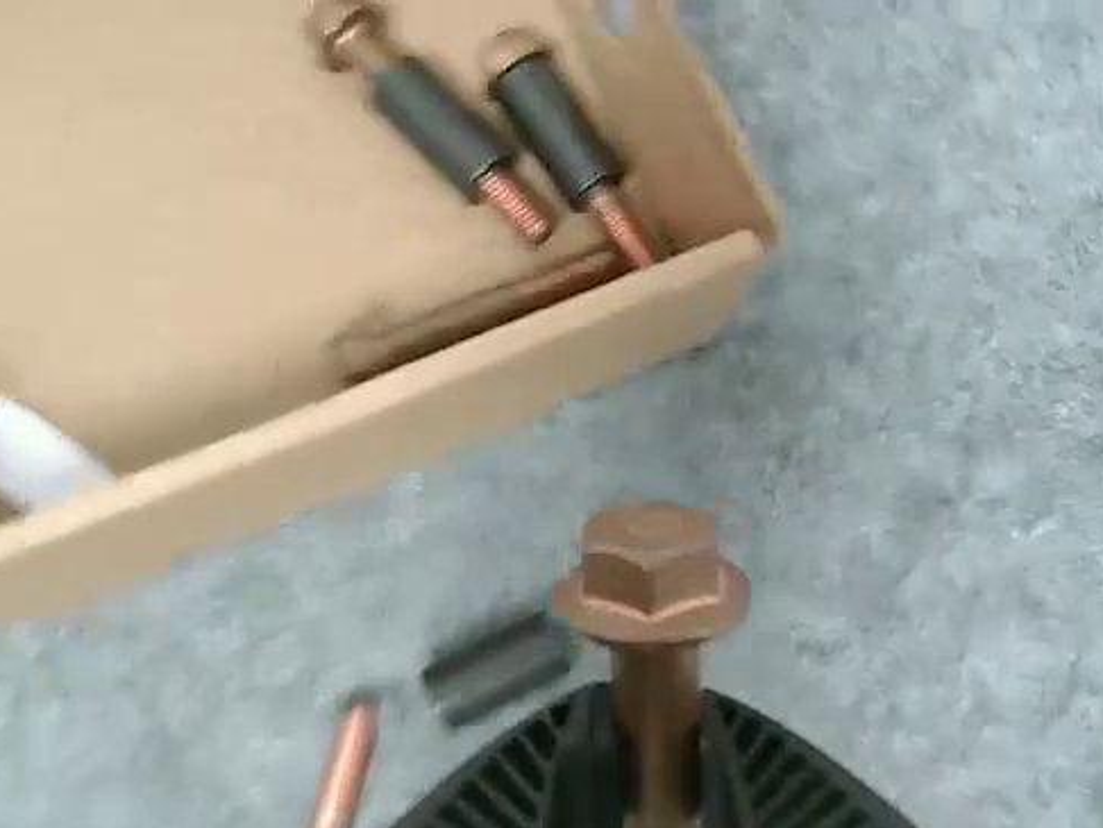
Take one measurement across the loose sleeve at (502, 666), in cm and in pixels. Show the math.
Physical size ≈ 1.9 cm
Edge pixels: (480, 623), (519, 698)
Size in the image = √((519 − 480)² + (698 − 623)²) = 85 px
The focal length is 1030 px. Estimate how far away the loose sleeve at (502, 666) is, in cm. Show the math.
Depth = focal length × physical size / size in the image = 1030 × 1.9 / 85 = 23.0 cm
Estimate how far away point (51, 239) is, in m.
0.207
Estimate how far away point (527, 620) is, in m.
0.229
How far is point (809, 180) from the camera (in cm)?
22.5
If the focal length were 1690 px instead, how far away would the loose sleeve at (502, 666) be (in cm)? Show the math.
Depth = focal length × physical size / size in the image = 1690 × 1.9 / 85 = 37.8 cm
